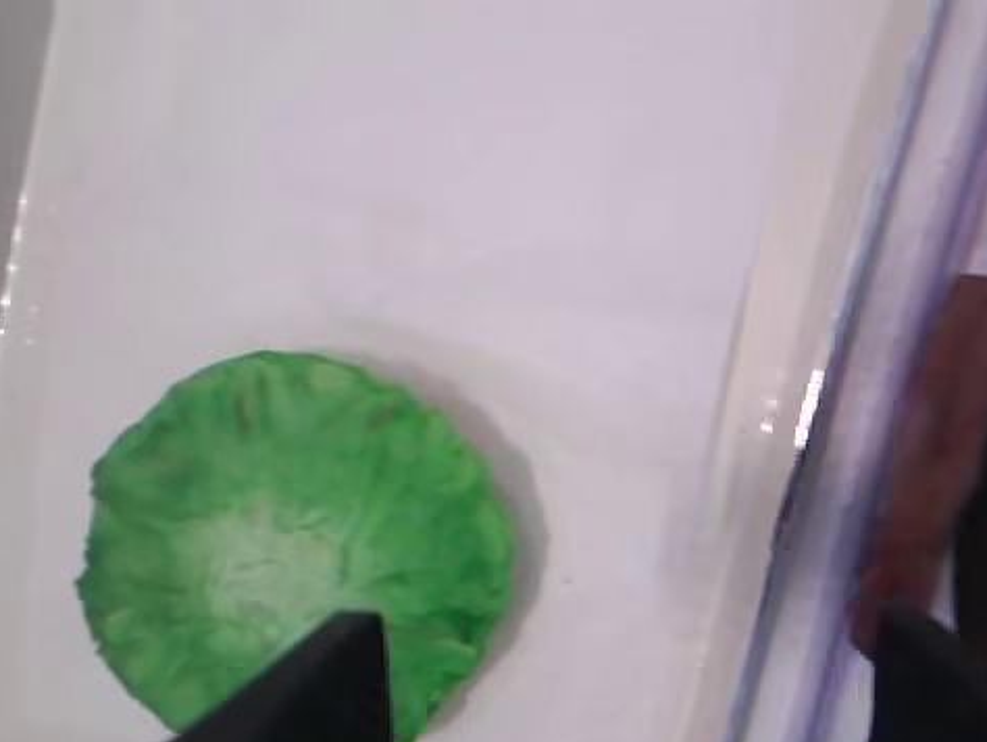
Operator: Find the left/right offset of the bright green ruffled lettuce leaf located at (286, 490) relative to the tips of the gripper. Tell me briefly.
Robot: 3.7 inches left, more or less.
Operator: Horizontal and vertical move so the jaws point at the tray located at (592, 249)? Tell me briefly.
Robot: Move 0.4 inches left and 0.8 inches up to align with the tray located at (592, 249).
Operator: So how far away from us is the bright green ruffled lettuce leaf located at (286, 490) in this picture? Tell me briefly.
Robot: Roughly 11.2 inches from the viewpoint.
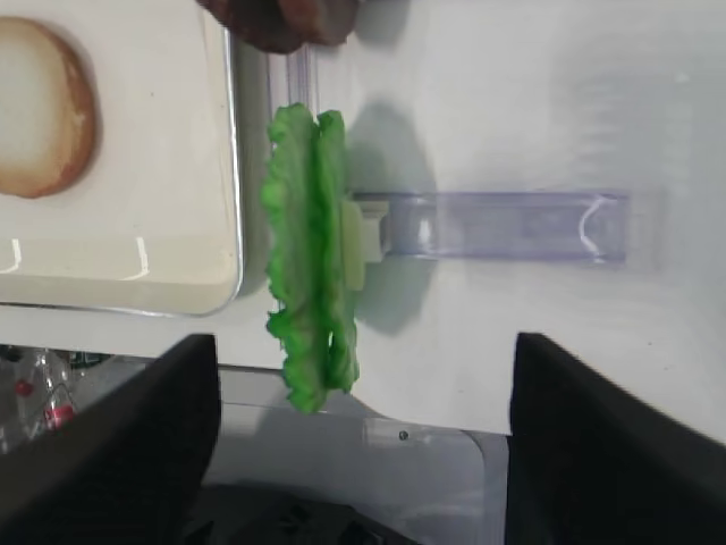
Operator: Find the left/right offset of the bright green ruffled lettuce leaf located at (303, 187) relative to the tips of the gripper. Tell me briefly.
Robot: 0.8 inches left, more or less.
Operator: So how far away from us is the bright green ruffled lettuce leaf located at (303, 187) in this picture? Tell me briefly.
Robot: Roughly 7.3 inches from the viewpoint.
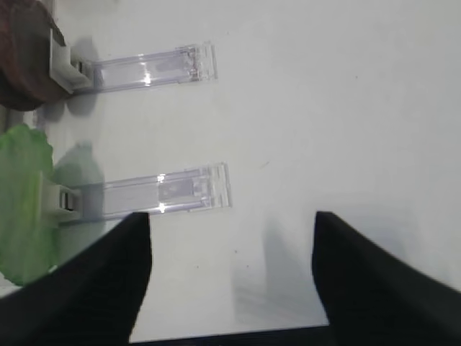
Operator: Find the left/right offset of the bright green ruffled lettuce leaf located at (27, 241) relative to the tips of the gripper. Tell me briefly.
Robot: 5.5 inches left, more or less.
Operator: So how far away from us is the bright green ruffled lettuce leaf located at (27, 241) in this picture? Tell me briefly.
Robot: Roughly 9.6 inches from the viewpoint.
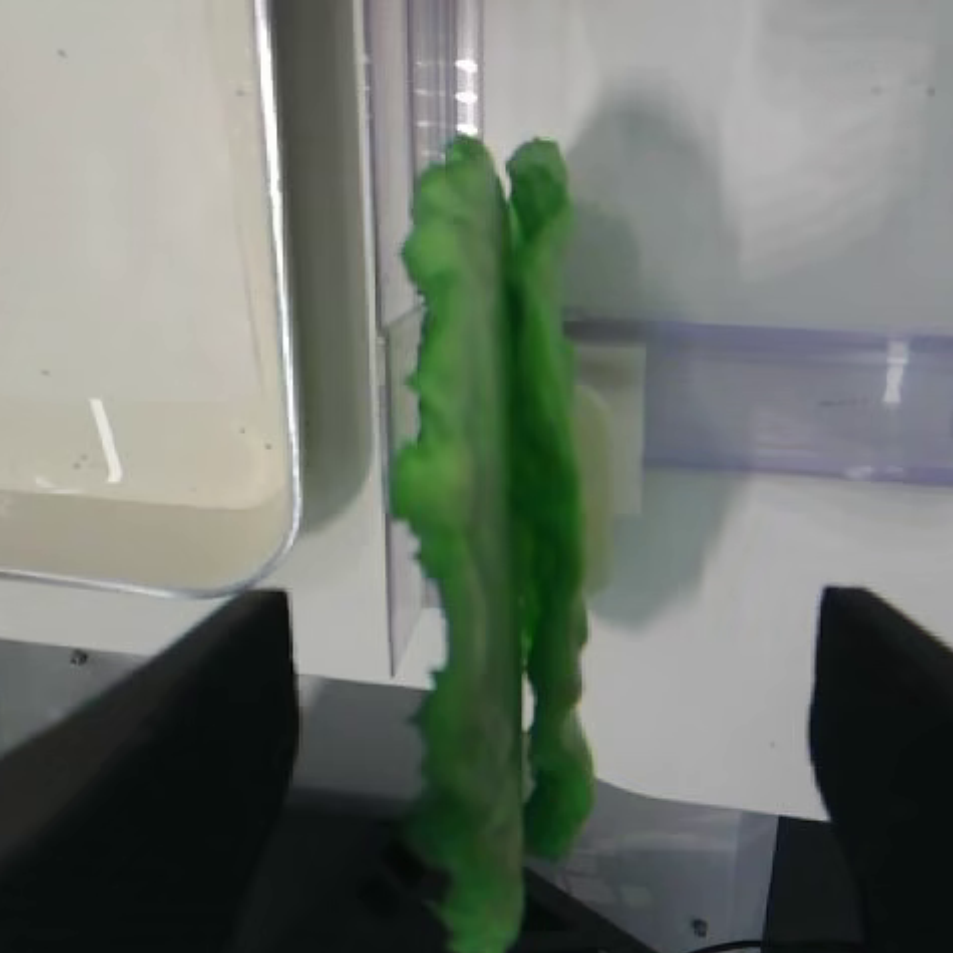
Operator: Find the left/right offset of the tray located at (101, 386) relative to the tips of the gripper. Tell me briefly.
Robot: 4.2 inches left, more or less.
Operator: So how far away from us is the tray located at (101, 386) in this picture? Tell me briefly.
Robot: Roughly 9.3 inches from the viewpoint.
